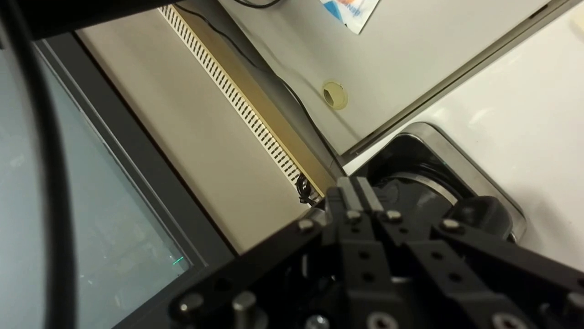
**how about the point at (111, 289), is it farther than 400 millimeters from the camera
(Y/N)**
Y.

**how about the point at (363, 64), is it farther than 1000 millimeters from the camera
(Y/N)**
N.

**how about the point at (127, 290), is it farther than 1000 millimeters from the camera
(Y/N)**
N.

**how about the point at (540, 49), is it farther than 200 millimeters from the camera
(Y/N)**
Y.

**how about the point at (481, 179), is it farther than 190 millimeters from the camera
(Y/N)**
Y.

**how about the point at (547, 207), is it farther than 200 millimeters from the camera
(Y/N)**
Y.

